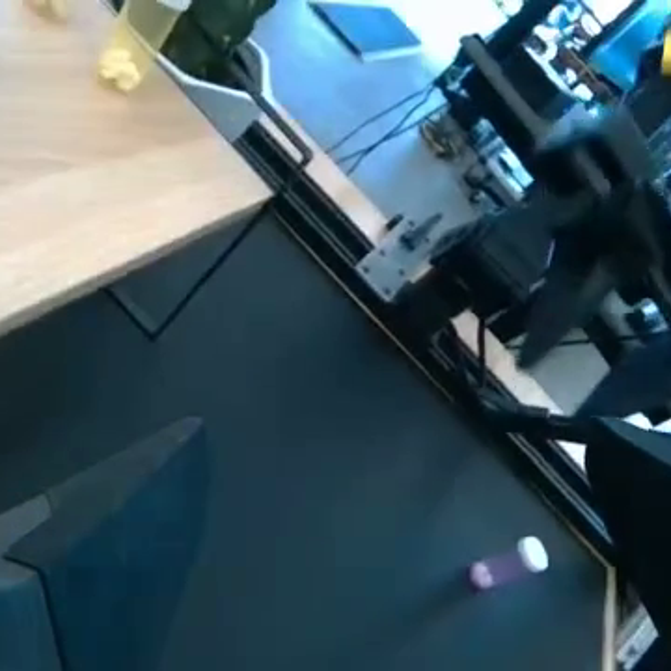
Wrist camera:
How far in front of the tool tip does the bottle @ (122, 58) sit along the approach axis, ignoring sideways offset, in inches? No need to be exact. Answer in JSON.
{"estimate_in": 9}

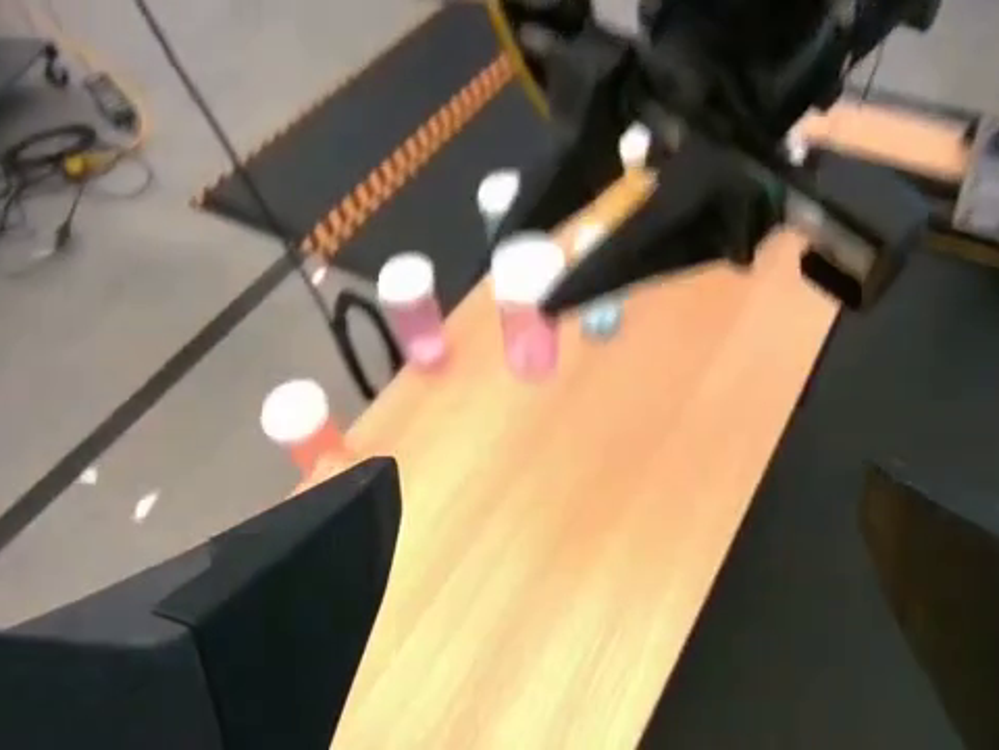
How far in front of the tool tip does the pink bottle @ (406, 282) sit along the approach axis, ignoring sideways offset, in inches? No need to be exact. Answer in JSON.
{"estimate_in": 9}

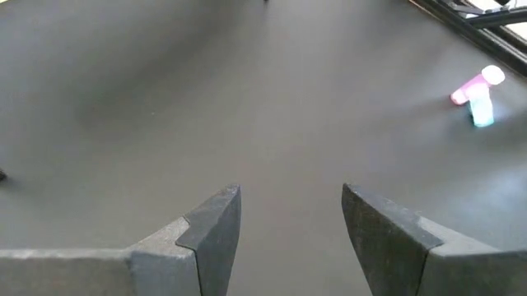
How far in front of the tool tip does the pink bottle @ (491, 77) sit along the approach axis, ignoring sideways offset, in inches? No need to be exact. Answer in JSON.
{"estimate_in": 11}

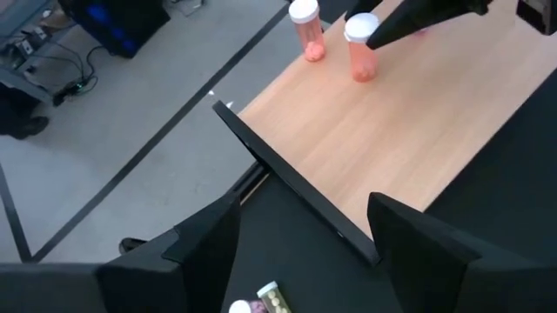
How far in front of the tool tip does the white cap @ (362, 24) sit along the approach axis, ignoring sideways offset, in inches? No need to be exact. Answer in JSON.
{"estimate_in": 6}

